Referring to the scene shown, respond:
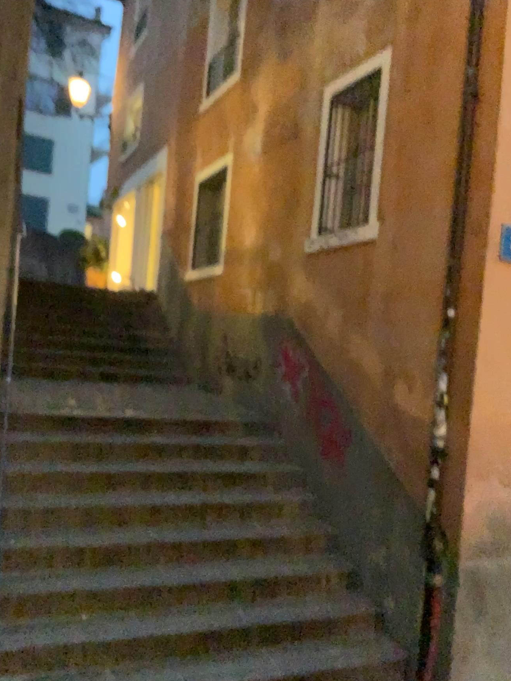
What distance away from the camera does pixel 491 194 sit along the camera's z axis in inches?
151

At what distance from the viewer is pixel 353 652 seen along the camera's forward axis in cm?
385

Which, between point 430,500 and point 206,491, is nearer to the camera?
point 430,500

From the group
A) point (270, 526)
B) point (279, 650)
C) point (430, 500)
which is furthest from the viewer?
point (270, 526)

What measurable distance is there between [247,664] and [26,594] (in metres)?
1.31

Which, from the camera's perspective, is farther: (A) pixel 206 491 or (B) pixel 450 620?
(A) pixel 206 491

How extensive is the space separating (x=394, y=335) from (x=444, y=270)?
64 centimetres

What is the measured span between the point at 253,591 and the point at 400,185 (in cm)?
297

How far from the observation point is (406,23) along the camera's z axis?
4.55 metres

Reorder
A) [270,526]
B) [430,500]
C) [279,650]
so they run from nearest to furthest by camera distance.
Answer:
[279,650]
[430,500]
[270,526]

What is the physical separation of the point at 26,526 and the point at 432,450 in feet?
8.73

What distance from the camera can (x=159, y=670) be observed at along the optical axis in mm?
3405

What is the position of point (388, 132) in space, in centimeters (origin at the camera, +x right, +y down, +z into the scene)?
(98, -154, 469)

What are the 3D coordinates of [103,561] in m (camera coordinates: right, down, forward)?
(-0.96, 1.40, 4.02)

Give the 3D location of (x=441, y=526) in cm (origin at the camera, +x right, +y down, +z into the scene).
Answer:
(112, 112, 379)

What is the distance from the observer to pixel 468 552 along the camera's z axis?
3.87 meters

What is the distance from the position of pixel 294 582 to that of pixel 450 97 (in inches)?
133

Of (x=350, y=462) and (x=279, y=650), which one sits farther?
(x=350, y=462)

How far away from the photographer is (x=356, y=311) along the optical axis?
4.89m

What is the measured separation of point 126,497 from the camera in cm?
448

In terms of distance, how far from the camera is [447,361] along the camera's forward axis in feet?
12.8

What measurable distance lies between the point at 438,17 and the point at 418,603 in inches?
150

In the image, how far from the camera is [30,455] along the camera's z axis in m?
4.48
